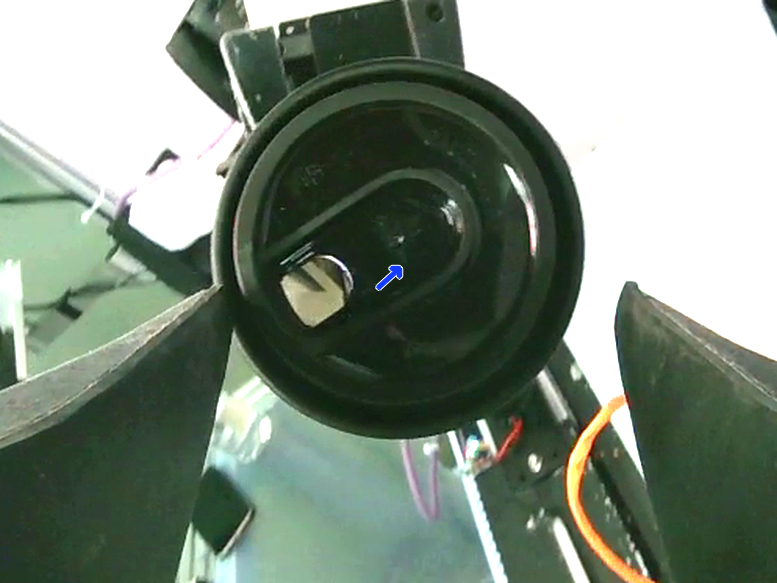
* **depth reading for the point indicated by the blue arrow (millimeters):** 151
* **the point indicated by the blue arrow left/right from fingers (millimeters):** 5 left
